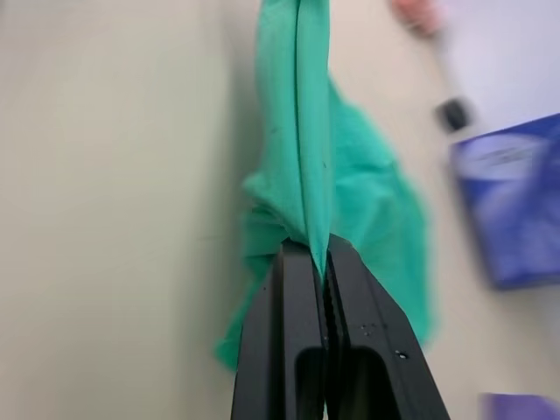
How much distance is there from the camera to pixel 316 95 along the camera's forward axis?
109 millimetres

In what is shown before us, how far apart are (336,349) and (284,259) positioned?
2.2 centimetres

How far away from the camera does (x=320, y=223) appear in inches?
3.30

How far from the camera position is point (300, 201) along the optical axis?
0.294ft

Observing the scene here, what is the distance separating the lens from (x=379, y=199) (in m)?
0.151

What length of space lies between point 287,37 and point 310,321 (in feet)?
0.317

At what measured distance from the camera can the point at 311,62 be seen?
4.45 inches

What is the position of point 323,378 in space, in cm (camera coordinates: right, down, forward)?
(0.8, 3.0, 6.2)

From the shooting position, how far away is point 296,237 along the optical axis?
84 mm

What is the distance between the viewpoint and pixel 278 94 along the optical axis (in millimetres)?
110

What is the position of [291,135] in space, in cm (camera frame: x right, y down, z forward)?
(0.5, -2.2, 10.1)

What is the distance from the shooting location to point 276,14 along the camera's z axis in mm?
124

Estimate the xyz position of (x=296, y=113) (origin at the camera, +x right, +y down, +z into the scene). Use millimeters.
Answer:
(6, -30, 107)

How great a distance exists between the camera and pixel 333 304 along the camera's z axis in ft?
0.223
